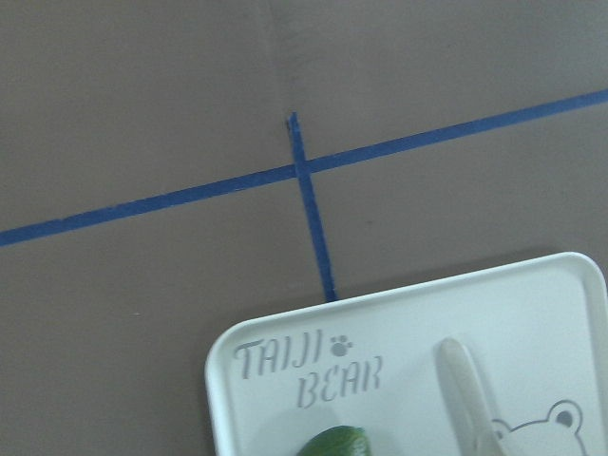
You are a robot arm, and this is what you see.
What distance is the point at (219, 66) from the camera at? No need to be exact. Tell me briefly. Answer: It's 31 cm away.
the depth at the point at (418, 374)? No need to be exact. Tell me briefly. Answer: Looks like 33 cm.
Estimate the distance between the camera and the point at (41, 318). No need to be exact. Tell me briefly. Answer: The depth is 29 cm.
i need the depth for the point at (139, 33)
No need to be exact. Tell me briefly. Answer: About 31 cm from the camera.
